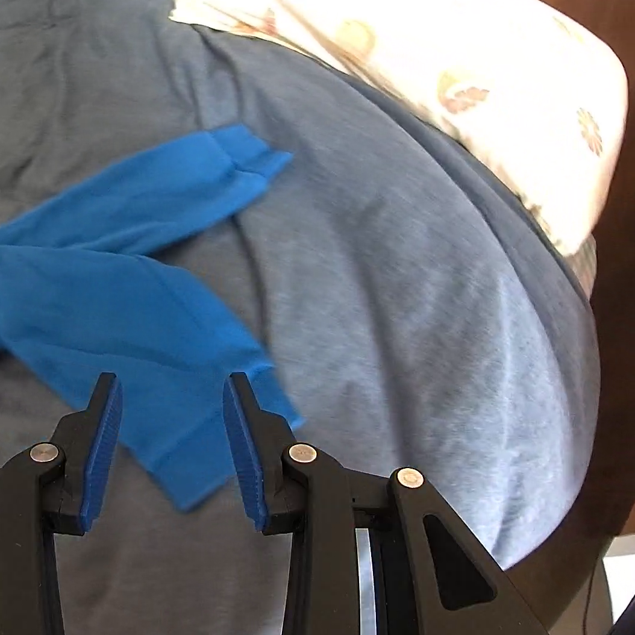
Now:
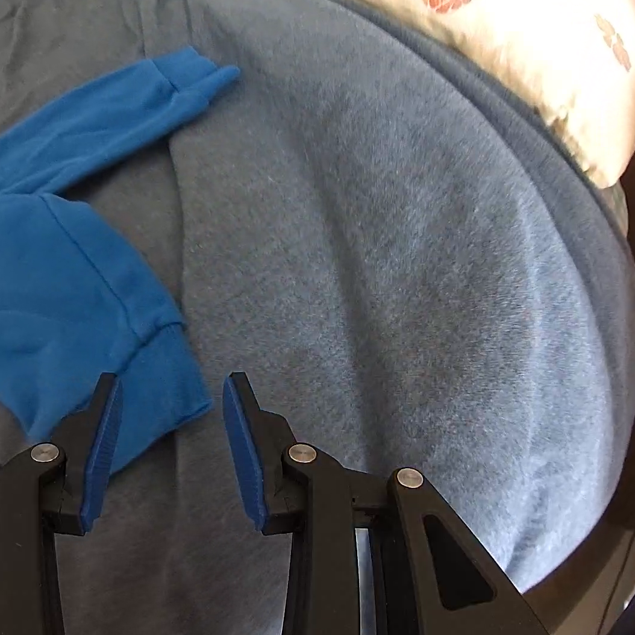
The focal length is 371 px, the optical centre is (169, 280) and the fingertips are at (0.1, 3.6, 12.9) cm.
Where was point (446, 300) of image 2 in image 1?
[448, 347]
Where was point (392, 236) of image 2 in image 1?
[413, 304]
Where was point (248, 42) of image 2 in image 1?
[301, 133]
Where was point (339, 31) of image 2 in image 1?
[376, 134]
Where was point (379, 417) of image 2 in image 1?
[404, 426]
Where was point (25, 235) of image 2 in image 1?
[125, 291]
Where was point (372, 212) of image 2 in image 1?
[399, 286]
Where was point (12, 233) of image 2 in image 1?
[112, 288]
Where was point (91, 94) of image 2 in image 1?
[157, 159]
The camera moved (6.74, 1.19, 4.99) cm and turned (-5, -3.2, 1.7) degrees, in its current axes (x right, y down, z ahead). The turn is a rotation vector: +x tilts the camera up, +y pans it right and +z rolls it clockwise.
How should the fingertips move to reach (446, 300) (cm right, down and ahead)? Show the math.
Match in image 1: (448, 347)
Lens distortion: too large to triangulate
Depth by eye ≈ 11.5 cm
Right of the camera ≈ 10.8 cm
Down from the camera ≈ 0.8 cm
From the fingertips = (right, down, depth) - fingertips = (10.8, 0.8, 11.5) - (0.1, 3.6, 12.9) = (10.7, -2.8, -1.4) cm
Would closing now pinch that exact spot? no
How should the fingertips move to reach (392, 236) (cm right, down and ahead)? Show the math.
Match in image 1: (413, 304)
Lens distortion: too large to triangulate
Depth by eye ≈ 13.9 cm
Right of the camera ≈ 9.6 cm
Down from the camera ≈ -1.9 cm
From the fingertips = (right, down, depth) - fingertips = (9.6, -1.9, 13.9) - (0.1, 3.6, 12.9) = (9.5, -5.5, 1.0) cm
Would closing now pinch that exact spot? no
